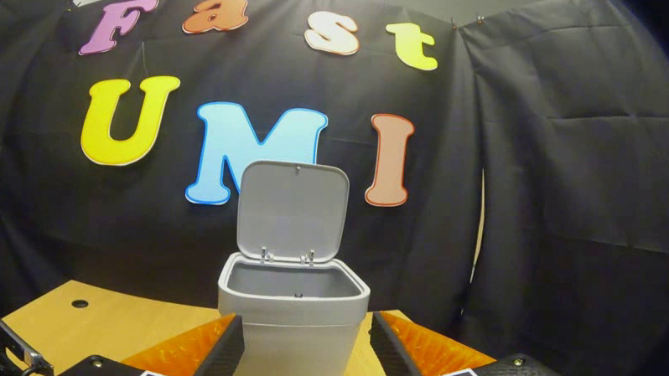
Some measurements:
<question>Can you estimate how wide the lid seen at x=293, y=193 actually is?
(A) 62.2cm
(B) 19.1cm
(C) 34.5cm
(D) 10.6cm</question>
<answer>B</answer>
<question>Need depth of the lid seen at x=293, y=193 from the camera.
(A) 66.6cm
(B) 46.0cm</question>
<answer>B</answer>
